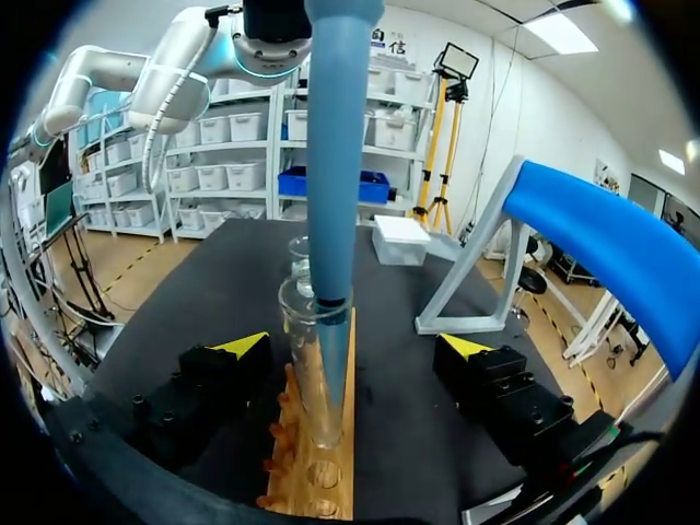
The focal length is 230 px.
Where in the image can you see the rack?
(322,482)

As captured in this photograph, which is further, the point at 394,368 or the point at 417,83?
the point at 417,83

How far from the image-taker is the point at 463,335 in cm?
31.9

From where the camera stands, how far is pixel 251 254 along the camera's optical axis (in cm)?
46.8

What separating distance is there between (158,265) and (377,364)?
2212 millimetres

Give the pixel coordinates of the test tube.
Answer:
[317,373]

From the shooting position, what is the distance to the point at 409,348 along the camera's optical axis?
0.295 metres

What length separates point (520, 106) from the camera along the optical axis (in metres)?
1.728

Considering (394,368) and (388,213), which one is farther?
(388,213)

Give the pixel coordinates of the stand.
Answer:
(596, 235)

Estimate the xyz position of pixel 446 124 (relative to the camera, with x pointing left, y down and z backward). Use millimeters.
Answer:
(-904, -1294, -1879)

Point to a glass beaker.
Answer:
(298,256)

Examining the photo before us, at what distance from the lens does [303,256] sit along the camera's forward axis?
1.100ft

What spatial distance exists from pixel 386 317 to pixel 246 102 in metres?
2.209

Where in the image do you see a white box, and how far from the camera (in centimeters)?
(399, 238), 46.0 centimeters

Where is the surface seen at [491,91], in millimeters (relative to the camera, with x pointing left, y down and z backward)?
(-1472, -1769, -1681)

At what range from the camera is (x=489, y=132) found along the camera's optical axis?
6.235 ft

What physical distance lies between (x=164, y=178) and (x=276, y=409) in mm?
2396

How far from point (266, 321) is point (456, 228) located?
2509mm

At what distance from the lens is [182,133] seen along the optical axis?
1.432 metres

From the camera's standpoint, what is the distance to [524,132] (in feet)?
6.162

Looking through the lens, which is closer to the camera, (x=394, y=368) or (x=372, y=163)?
(x=394, y=368)
